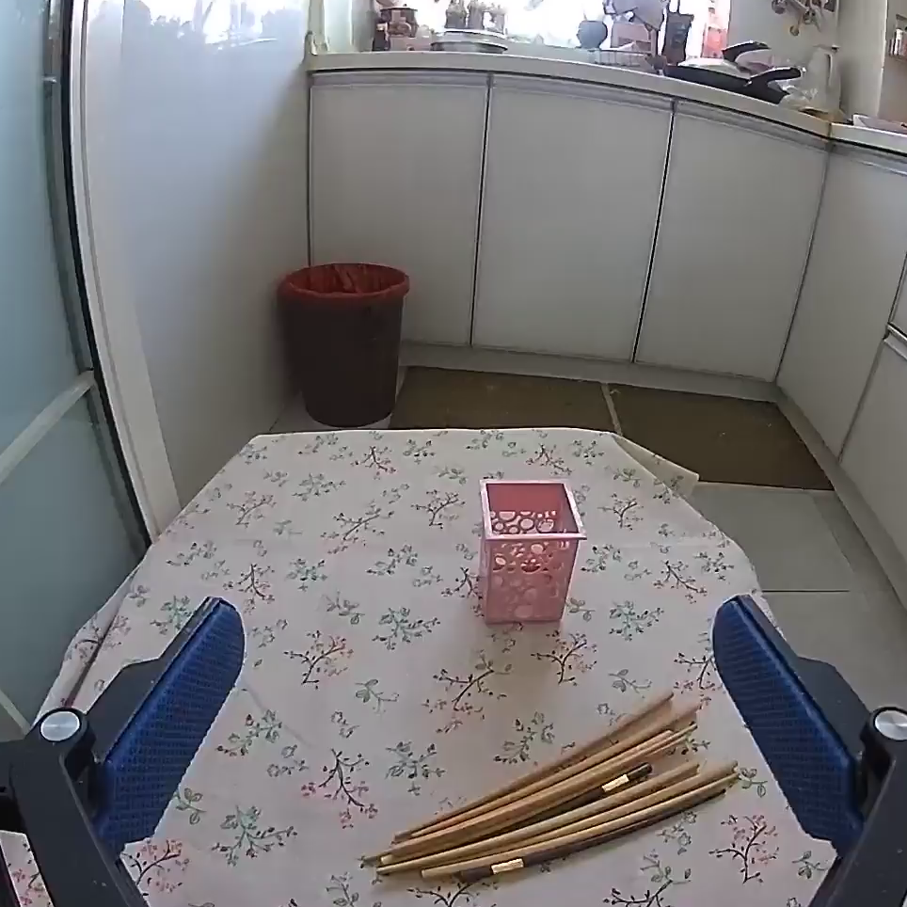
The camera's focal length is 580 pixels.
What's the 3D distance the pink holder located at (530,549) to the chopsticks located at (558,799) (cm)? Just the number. 18.9
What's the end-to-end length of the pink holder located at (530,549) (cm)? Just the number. 12.4
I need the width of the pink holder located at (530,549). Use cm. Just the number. 7.6
